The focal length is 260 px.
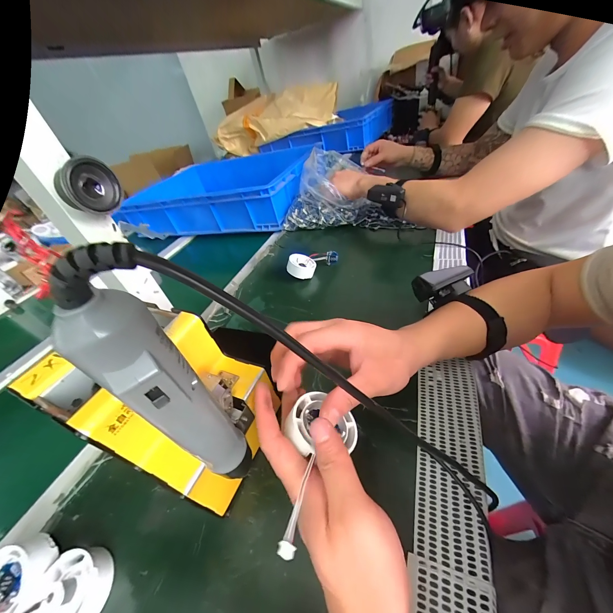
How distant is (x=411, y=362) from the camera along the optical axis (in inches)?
9.40

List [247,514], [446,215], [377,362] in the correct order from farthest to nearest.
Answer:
1. [446,215]
2. [247,514]
3. [377,362]

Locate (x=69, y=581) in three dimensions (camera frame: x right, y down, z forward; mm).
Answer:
(-196, 228, 219)

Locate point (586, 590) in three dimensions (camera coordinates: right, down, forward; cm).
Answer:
(28.8, 29.1, 27.1)

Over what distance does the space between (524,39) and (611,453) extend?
615 mm

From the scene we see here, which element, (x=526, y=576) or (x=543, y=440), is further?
(x=543, y=440)

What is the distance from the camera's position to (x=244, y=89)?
1928 mm

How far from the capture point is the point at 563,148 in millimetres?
364

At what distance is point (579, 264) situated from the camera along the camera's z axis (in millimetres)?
310

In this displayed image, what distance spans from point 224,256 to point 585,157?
80.1cm

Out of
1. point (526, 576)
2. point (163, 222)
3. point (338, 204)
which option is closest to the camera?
point (526, 576)

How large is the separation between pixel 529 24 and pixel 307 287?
53.2 centimetres

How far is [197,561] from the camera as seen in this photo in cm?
22.9

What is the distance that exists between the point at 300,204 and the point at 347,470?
63.8 centimetres

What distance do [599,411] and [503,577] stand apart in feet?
0.822

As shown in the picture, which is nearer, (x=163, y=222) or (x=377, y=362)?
(x=377, y=362)

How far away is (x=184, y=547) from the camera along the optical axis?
23.9 centimetres

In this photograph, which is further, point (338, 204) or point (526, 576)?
point (338, 204)

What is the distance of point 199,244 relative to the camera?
853mm

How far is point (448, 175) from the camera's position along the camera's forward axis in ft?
2.595

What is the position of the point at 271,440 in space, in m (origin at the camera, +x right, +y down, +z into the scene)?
(-0.024, 0.093, 0.185)

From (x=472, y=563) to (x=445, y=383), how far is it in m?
0.155

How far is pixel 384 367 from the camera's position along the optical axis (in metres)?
0.220
